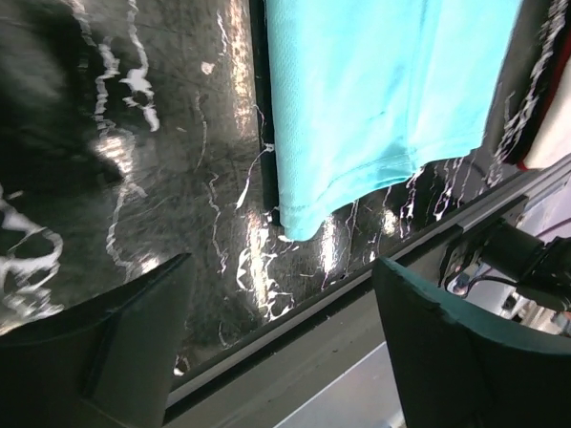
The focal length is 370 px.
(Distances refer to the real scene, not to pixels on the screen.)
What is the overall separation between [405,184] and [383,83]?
0.12 meters

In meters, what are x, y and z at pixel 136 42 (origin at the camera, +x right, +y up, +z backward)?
(-0.057, 0.066, -0.142)

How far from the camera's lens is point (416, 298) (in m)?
0.10

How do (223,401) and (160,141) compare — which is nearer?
(160,141)

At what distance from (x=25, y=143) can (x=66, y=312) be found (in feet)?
0.27

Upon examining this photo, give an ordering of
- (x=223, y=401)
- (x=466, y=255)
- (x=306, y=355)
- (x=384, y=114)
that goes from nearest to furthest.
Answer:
(x=384, y=114), (x=223, y=401), (x=306, y=355), (x=466, y=255)

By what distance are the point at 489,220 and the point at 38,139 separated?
1.673ft

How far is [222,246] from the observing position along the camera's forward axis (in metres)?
0.22

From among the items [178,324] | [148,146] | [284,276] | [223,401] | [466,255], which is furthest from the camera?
[466,255]

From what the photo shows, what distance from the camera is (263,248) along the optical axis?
24.5 cm

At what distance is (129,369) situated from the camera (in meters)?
0.09

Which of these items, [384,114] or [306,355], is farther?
[306,355]

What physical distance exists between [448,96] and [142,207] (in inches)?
9.09

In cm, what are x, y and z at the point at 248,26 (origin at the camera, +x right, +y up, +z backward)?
(-1.6, 8.4, -16.6)

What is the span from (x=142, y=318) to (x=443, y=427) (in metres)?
0.08

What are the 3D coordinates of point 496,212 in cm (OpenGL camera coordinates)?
(29.0, 0.2, -50.6)

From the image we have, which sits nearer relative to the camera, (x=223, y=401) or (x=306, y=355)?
(x=223, y=401)

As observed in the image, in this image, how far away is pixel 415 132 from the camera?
270 mm

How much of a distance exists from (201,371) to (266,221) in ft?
0.41

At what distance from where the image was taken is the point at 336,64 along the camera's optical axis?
194mm

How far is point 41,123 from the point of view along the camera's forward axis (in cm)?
13.6

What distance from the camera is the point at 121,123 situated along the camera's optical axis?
0.15 metres

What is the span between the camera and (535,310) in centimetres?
120.6
